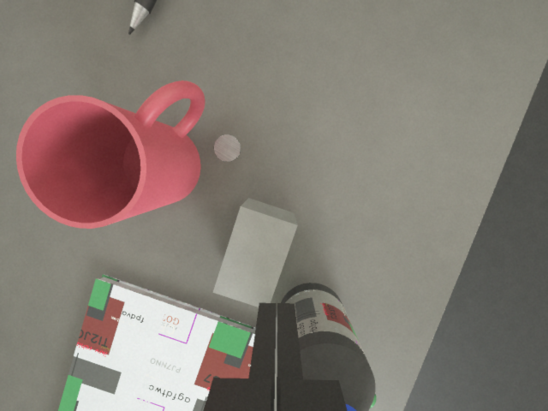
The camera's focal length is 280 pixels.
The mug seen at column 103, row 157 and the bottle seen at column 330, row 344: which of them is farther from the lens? The mug.
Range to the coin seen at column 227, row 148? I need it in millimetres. Estimated at 242 mm.
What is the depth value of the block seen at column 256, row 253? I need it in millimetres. Estimated at 202 mm.
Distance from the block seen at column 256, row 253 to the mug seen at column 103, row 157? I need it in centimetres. About 13.7 cm apart.
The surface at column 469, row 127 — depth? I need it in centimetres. 23.7 cm.
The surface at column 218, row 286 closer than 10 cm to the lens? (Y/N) N
